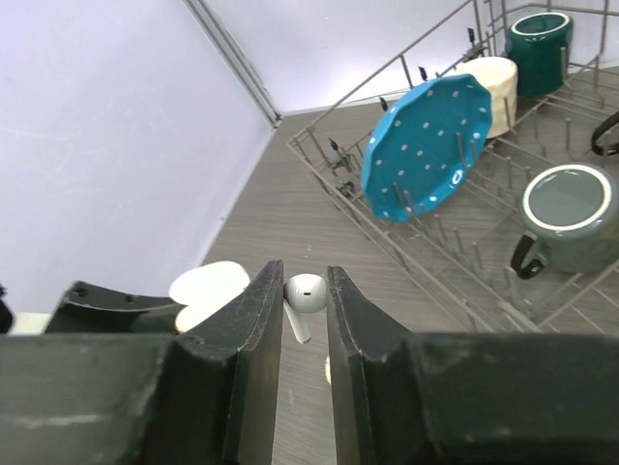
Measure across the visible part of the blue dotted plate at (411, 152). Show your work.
Actual span: about 18.9 cm
Edge pixels: (373, 214), (475, 78)
Span in pixels = sqrt((475 - 373)^2 + (214 - 78)^2) = 170 px
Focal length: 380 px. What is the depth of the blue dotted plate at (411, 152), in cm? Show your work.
Depth = focal length * actual span / span in pixels = 380 * 18.9 / 170 = 42.2 cm
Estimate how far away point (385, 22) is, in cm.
70.0
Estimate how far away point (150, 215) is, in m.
0.750
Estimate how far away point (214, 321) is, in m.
0.091
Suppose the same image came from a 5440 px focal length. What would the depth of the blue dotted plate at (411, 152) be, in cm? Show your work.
Depth = focal length * actual span / span in pixels = 5440 * 18.9 / 170 = 604.8 cm
